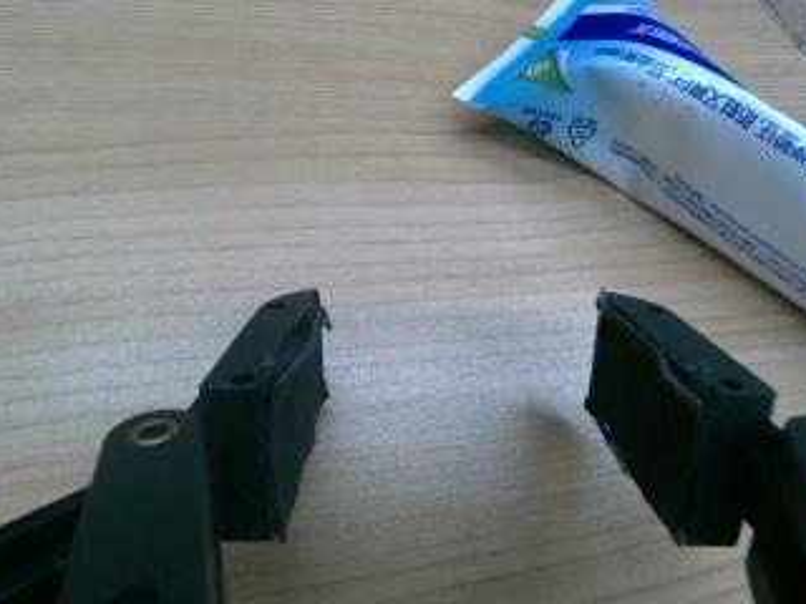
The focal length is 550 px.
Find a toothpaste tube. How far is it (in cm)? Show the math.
Pixel: (600, 81)
Edge pixels: (701, 238), (779, 115)
Size in the image = sqrt((779 - 701)**2 + (238 - 115)**2) = 146 px
True size ~ 3.4 cm
Depth = focal length * true size / size in the image = 550 * 3.4 / 146 = 12.8 cm
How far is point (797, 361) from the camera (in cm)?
12.7
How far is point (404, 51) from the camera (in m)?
0.17
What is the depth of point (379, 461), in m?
0.10
